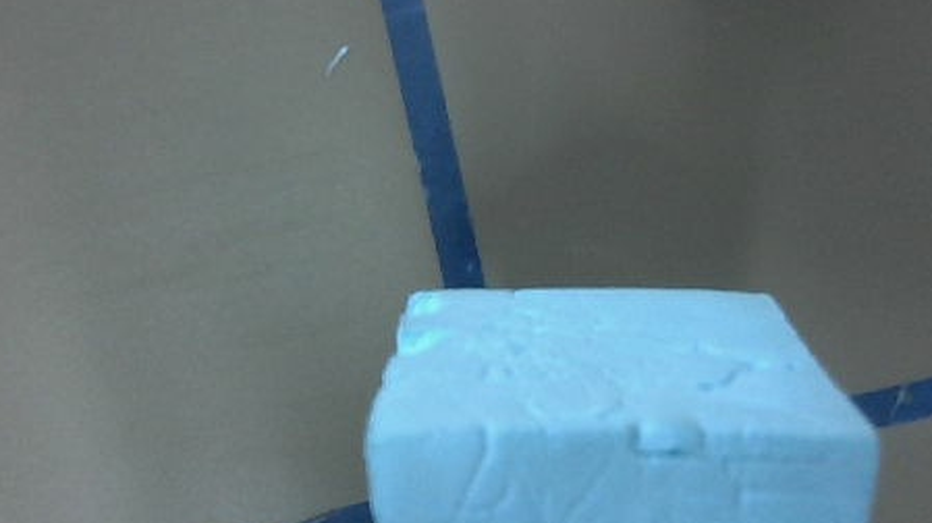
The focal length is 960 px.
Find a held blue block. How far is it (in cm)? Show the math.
Position in the image: (619, 494)
Opposite edges: (368, 479), (876, 479)
Apparent span = 876 - 368 = 508 px
True span ~ 5.8 cm
Distance from the camera = focal length * true span / apparent span = 960 * 5.8 / 508 = 11.0 cm
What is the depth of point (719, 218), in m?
0.24
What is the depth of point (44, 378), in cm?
23.7
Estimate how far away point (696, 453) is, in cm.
10.9
